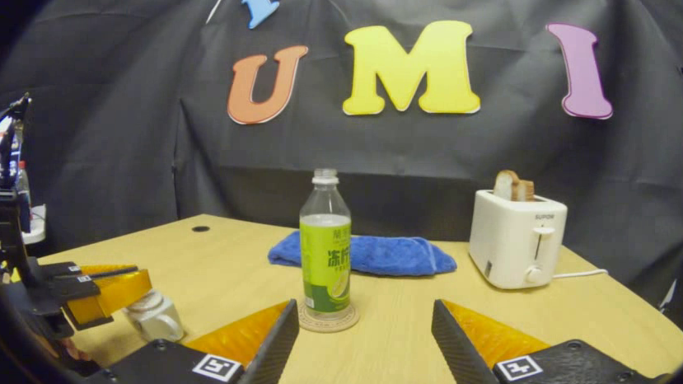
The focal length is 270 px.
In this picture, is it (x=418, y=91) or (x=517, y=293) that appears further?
(x=418, y=91)

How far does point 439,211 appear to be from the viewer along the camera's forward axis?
0.620m

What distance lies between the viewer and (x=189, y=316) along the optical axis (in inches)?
11.77

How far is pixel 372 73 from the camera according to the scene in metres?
0.658

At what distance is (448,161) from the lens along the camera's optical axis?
0.585 metres

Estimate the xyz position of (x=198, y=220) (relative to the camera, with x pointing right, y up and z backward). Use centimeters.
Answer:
(-52.7, -11.8, -86.9)

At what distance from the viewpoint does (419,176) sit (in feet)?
2.023

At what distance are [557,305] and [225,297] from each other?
0.528 metres

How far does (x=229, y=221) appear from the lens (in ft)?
2.846

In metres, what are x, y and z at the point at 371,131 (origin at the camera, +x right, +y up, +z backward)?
(0.075, 0.178, -0.666)

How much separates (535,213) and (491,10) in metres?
0.672

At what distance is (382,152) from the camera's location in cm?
65.5

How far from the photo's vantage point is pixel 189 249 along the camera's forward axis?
1.870ft

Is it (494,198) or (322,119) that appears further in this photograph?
(322,119)

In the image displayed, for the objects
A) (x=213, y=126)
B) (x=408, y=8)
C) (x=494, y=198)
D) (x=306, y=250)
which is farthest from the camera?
(x=213, y=126)

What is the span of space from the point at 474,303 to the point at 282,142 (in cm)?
70.0

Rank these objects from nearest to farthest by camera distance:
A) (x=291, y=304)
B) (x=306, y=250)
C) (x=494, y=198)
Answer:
(x=291, y=304) → (x=306, y=250) → (x=494, y=198)

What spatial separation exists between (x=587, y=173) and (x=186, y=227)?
3.821 feet

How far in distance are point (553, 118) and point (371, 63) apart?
0.508 metres

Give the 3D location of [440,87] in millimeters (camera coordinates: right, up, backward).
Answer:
(242, 298, -581)

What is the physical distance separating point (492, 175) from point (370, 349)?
497mm

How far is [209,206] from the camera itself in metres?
0.983

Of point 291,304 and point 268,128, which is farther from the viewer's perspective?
point 268,128
